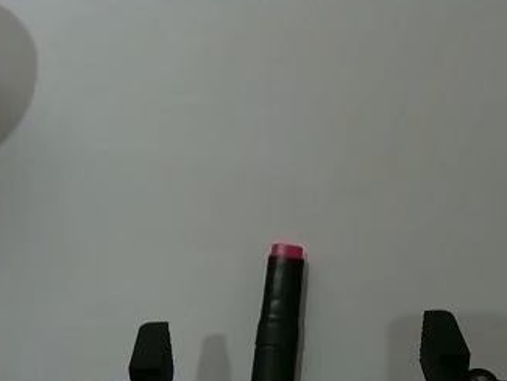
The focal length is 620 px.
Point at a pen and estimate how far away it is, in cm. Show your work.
Location: (272, 350)
Edge pixels: (255, 354), (299, 360)
Apparent size = sqrt((299 - 255)**2 + (360 - 354)**2) = 44 px
Real size ~ 1.6 cm
Distance = focal length * real size / apparent size = 620 * 1.6 / 44 = 22.5 cm
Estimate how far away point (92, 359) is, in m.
0.22
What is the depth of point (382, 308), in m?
0.23
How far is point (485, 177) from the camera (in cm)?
24.9
